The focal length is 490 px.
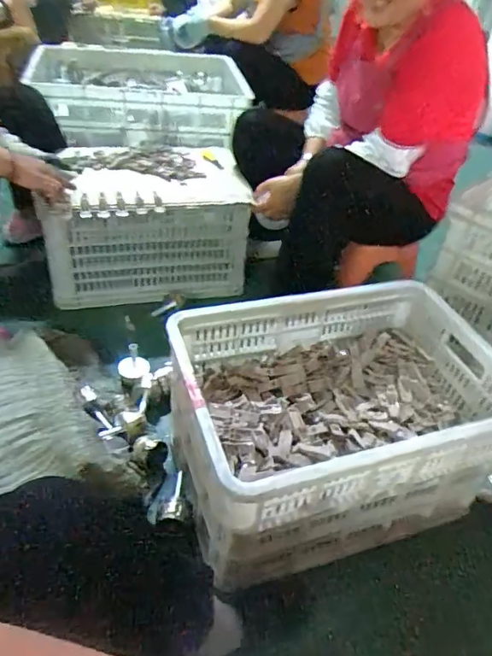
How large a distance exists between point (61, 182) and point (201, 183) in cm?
39.0

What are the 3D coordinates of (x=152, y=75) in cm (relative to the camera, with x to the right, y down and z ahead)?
(-39.7, -107.1, 209.9)

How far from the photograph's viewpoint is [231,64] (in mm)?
2410

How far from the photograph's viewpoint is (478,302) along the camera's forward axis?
121.1 cm

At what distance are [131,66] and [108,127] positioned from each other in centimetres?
43.2

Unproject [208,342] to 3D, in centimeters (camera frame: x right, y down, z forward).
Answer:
(-6.8, 2.6, 90.1)

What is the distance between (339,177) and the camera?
126.3 centimetres

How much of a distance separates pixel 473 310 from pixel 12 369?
3.480 feet

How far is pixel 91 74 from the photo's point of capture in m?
2.010

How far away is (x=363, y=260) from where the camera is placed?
4.858 feet

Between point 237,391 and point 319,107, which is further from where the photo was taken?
point 319,107

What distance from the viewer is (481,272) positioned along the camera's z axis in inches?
46.26

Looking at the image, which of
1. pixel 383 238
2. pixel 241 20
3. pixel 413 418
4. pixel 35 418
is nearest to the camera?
pixel 35 418

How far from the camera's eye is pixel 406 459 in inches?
28.39

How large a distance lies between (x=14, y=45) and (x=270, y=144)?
1.462 meters

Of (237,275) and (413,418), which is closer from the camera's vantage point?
(413,418)

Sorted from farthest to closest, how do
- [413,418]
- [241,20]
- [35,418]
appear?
[241,20] → [413,418] → [35,418]

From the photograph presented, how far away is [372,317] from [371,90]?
1.947 feet

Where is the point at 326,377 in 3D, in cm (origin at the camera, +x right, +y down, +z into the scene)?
(16.4, 10.0, 100.7)

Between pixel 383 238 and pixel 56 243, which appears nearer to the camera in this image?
pixel 56 243

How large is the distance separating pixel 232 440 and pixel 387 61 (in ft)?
3.086

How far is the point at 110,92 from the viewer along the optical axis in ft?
5.564

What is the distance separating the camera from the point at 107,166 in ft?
4.670
